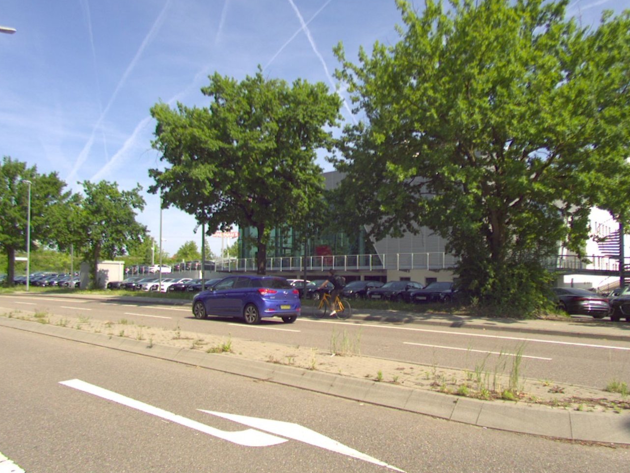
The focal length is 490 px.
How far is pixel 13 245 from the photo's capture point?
1960 inches

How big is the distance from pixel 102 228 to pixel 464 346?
111 ft

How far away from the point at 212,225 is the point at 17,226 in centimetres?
3290

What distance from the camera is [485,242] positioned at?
1877cm

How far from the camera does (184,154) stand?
22.6 m

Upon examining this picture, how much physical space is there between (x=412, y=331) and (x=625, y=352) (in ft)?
17.7

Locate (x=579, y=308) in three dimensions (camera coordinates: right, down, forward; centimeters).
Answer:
(1152, 305, 2120)

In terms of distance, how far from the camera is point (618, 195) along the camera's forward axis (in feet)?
48.2

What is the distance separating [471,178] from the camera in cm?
1863

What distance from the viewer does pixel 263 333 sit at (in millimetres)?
12089

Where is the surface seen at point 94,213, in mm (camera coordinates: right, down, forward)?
(-16983, -1702, 37911)

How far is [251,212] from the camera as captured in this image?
28726 mm

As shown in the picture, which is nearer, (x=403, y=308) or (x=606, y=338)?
(x=606, y=338)

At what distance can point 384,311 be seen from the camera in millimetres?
19897

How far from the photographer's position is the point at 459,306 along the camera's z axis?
19.1 m

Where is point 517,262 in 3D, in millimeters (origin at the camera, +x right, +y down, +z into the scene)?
(8127, 1007, 19586)

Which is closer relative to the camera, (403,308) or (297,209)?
(403,308)

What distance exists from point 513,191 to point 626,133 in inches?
183

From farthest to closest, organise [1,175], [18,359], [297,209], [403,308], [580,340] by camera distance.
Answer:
[1,175] → [297,209] → [403,308] → [580,340] → [18,359]

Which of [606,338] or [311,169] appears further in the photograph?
[311,169]

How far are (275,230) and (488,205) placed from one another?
1123 cm

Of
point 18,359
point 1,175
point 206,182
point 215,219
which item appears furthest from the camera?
point 1,175

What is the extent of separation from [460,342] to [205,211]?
19229mm
